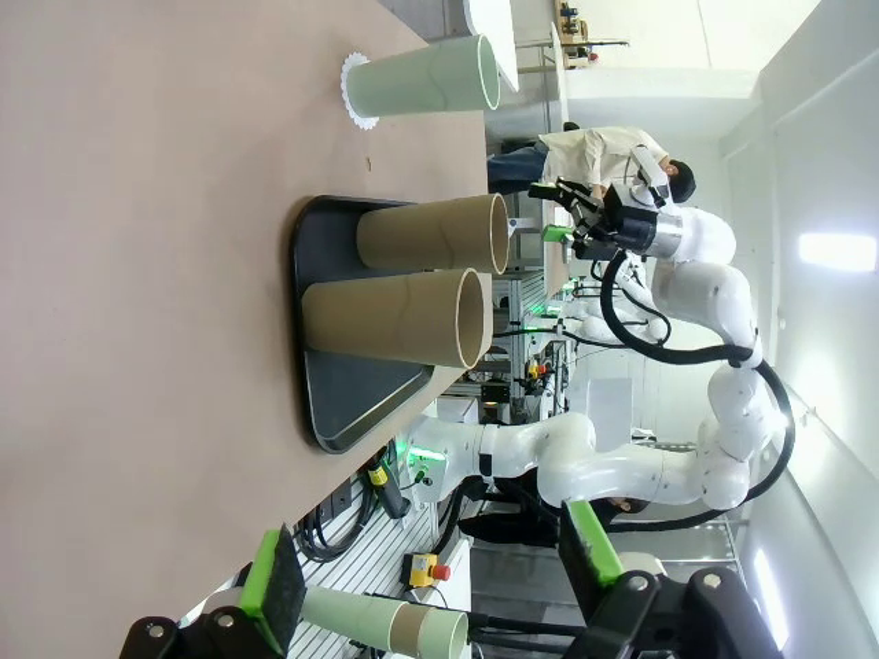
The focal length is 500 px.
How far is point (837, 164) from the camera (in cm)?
261.8
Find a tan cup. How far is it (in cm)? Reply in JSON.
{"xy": [456, 232], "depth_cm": 48.2}
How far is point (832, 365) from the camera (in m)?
2.833
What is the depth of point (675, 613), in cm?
8.6
